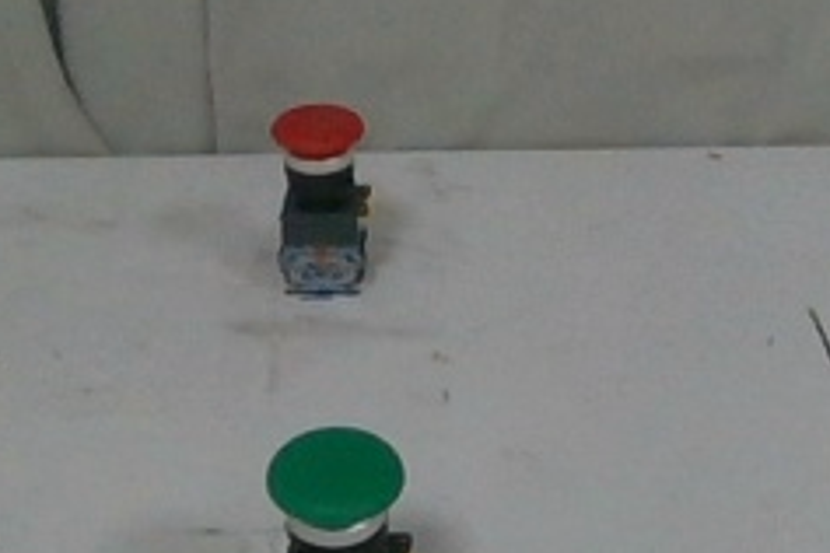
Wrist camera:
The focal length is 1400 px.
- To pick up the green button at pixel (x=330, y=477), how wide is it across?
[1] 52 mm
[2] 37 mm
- [2]
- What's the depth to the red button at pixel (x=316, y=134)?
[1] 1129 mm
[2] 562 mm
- [2]
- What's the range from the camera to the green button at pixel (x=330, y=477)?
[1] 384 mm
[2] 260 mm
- [1]
